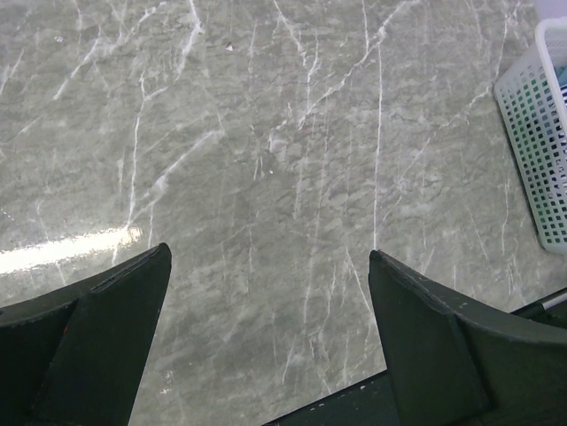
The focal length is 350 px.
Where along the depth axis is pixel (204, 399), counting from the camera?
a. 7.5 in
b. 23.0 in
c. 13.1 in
c
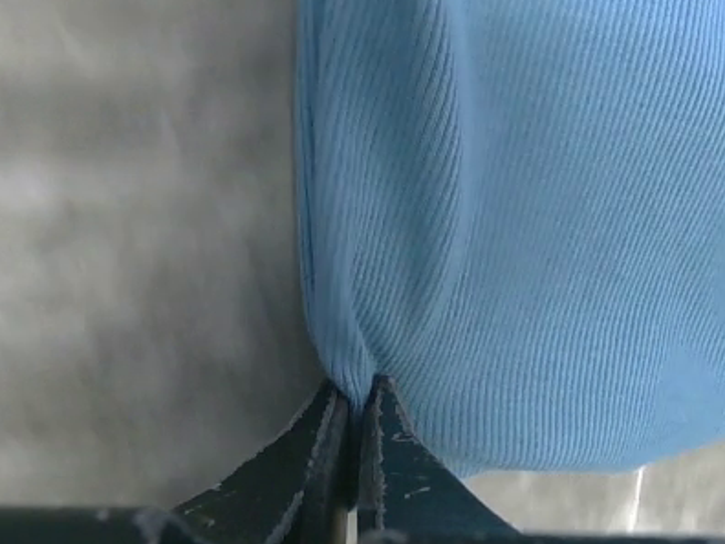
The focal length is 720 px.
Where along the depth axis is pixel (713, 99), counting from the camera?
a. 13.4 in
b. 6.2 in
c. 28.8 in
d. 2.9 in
b
